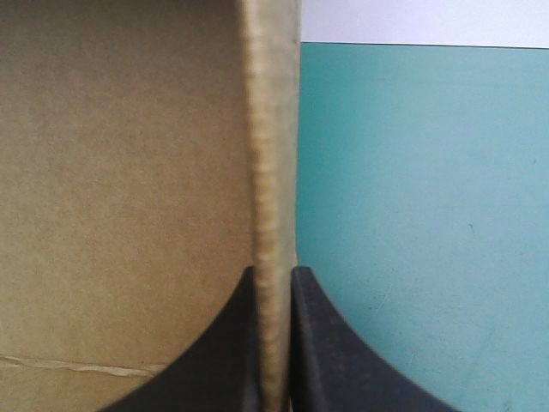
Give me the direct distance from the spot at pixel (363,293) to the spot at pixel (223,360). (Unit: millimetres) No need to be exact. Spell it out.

Three hundred thirty millimetres

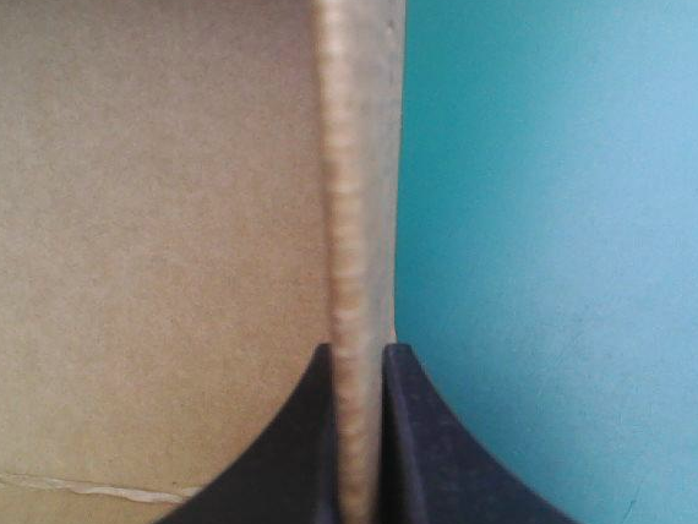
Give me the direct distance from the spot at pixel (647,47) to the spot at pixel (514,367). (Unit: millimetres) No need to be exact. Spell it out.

Two hundred fifty-nine millimetres

